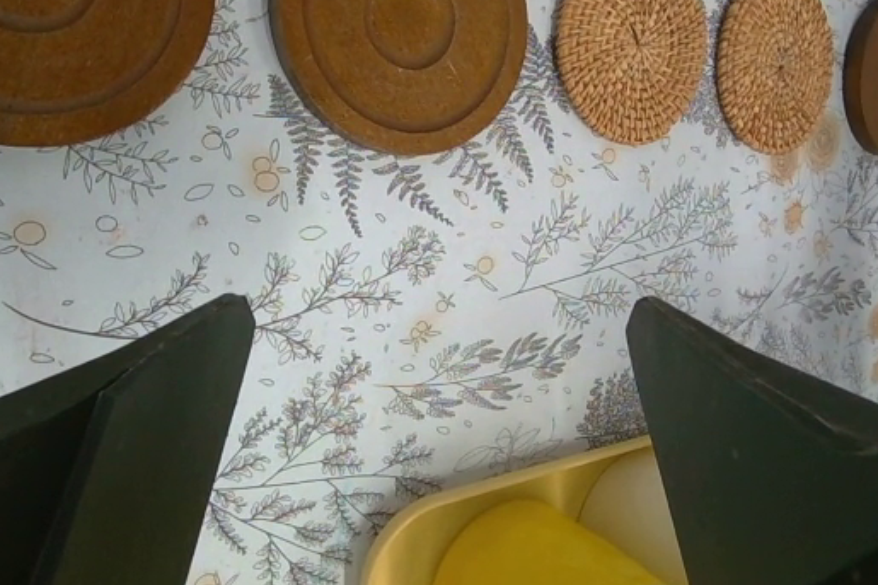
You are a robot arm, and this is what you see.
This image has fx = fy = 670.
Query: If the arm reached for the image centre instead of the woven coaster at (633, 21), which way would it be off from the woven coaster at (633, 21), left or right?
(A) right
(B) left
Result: (B)
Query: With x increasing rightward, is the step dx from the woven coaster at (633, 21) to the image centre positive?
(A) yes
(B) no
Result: (B)
